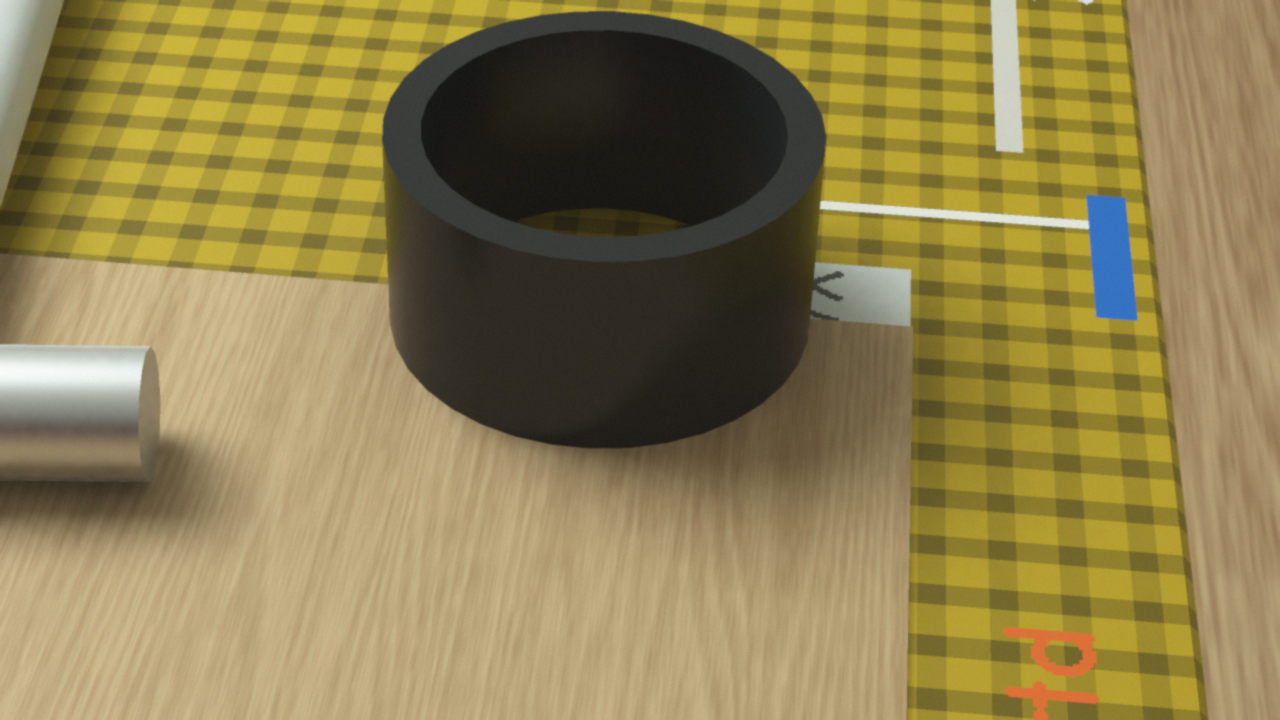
- Quick one: the point at <306, 2> or the point at <723, 52>, which is farther out from the camera?
= point at <306, 2>
- How much distance separates the camera from the point at <1279, 502>? (in cm) Just the number.
= 169.5
- Compute the depth of the point at <988, 329> in camera coordinates. (in cm) Just the number.
= 55.8
- What is the depth value of the point at <1141, 559>? (in cm) Just the number.
= 50.2
